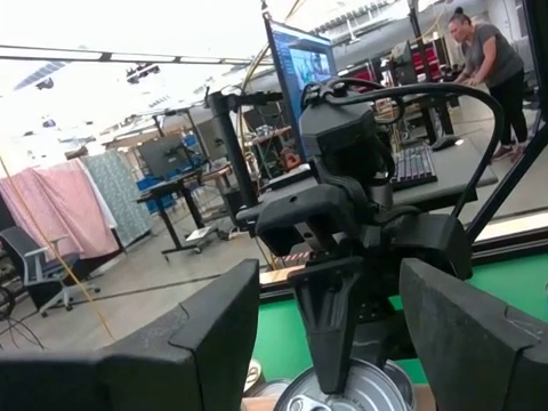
Figure out the depth difference between the spot at (43,172) and the closer spot at (105,32)
[A] 2.85 m [B] 0.34 m [C] 1.41 m [D] 0.70 m
[C] 1.41 m

Would the spot at (301,219) be more than 0.41 m from the camera in this shot?
[A] Yes [B] No
[B] No

Camera distance of the spot at (127,118)?
[A] 5.43 m [B] 1.89 m [C] 9.20 m [D] 3.20 m
[A] 5.43 m

In this image, which is closer: the spot at (163,186) or the spot at (194,336)?
[A] the spot at (163,186) [B] the spot at (194,336)
[B] the spot at (194,336)

Could you tell me how far apart the spot at (105,32) and the spot at (194,336) really are?
[A] 2.14 m [B] 4.27 m [C] 8.52 m
[B] 4.27 m

